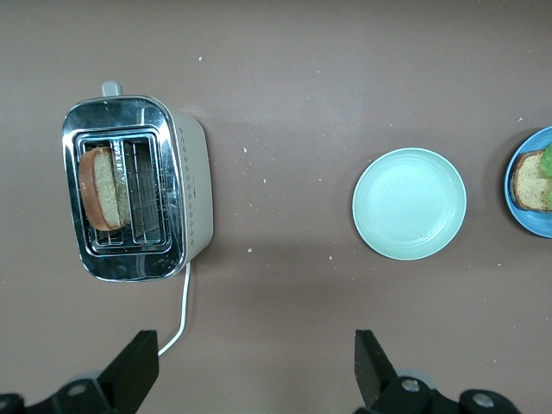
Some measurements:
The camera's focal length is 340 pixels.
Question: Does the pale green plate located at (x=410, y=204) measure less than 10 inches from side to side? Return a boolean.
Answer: True

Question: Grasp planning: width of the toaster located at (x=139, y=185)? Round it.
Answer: Probably around 8 inches.

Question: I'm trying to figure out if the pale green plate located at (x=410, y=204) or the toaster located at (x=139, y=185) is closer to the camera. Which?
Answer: The toaster is nearer.

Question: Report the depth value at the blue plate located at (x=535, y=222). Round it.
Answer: It's 23 inches away.

